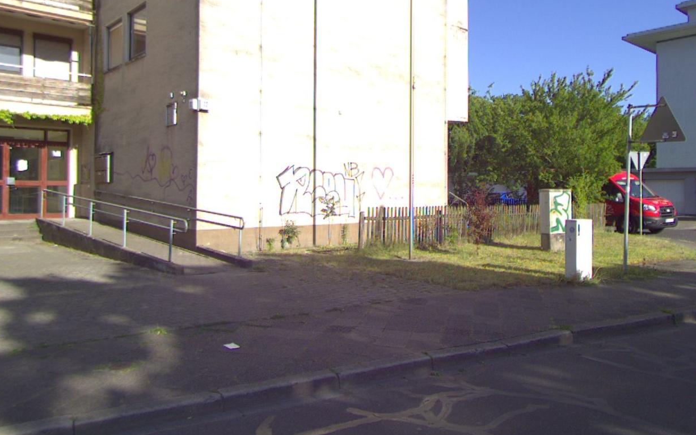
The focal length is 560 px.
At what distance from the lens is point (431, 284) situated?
8552 mm

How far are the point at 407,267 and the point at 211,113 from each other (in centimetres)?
541

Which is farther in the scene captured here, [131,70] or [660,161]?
[660,161]

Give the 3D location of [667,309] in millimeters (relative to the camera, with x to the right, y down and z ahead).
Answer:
(4160, 1142, 7399)

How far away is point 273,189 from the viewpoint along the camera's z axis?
13.0m

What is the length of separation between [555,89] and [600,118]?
6.63 ft

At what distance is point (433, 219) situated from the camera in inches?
524

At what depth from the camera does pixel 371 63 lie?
15.0 m

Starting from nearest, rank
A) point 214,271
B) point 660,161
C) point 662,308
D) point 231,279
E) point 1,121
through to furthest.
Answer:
point 662,308
point 231,279
point 214,271
point 1,121
point 660,161

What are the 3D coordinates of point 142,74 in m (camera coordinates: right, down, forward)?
(-5.08, -3.39, 13.59)

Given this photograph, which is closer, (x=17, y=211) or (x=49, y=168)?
(x=17, y=211)

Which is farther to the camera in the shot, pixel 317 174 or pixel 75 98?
pixel 75 98

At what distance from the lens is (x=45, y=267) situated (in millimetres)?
9664

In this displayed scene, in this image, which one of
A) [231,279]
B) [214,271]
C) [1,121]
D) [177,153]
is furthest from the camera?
[1,121]

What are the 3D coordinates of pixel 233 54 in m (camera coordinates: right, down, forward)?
(-2.53, -3.46, 12.12)

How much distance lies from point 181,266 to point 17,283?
255cm

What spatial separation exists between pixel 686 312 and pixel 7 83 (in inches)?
650

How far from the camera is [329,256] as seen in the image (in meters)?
11.2

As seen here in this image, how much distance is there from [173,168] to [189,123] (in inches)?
46.7

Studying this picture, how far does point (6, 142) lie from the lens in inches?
644

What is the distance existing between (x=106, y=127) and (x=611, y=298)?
1350 centimetres

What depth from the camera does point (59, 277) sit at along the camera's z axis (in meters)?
8.73

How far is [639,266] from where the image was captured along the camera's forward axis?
10.4 meters
